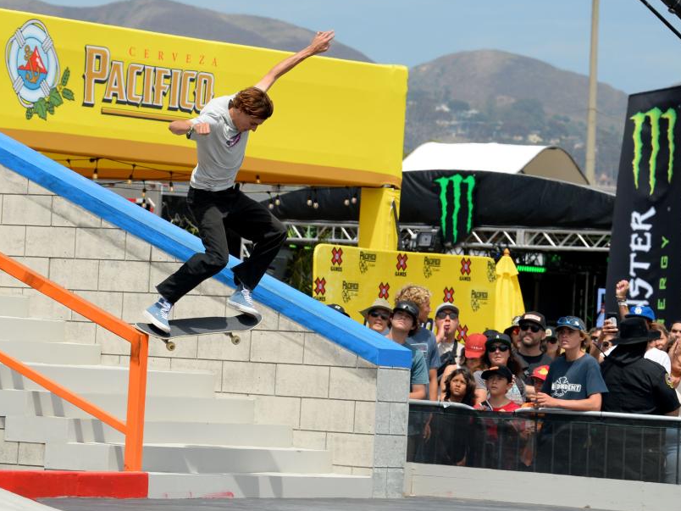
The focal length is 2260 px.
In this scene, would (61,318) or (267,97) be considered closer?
(267,97)

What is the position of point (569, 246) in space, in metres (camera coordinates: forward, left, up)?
(43.58, -4.41, 0.18)

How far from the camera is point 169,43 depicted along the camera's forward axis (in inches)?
1254

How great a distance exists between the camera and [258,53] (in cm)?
3237

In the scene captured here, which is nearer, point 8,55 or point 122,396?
point 122,396

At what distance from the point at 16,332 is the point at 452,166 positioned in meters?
36.7

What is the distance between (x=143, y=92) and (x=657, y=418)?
55.6ft

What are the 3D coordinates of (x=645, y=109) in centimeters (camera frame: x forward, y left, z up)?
(3070, -413, 198)

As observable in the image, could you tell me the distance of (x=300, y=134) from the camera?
33.2 meters

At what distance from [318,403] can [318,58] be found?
17060 millimetres

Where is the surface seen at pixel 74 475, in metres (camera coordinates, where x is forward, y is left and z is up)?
(12.93, 1.52, -1.26)

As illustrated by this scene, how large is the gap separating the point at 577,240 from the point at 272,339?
2803cm

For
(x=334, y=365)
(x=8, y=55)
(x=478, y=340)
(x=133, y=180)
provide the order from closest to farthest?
(x=334, y=365)
(x=478, y=340)
(x=8, y=55)
(x=133, y=180)

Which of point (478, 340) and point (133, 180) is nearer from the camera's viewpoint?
point (478, 340)

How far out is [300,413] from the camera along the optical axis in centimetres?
1617

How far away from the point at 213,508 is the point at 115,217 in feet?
15.2

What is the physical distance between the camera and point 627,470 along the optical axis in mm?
15678

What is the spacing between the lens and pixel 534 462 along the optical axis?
16.1 m

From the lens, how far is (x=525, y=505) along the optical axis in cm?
1553

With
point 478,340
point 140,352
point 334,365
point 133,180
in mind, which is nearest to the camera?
point 140,352

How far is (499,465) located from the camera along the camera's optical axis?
16299mm

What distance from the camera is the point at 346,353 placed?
52.4 ft

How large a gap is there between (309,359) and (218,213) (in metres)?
2.07
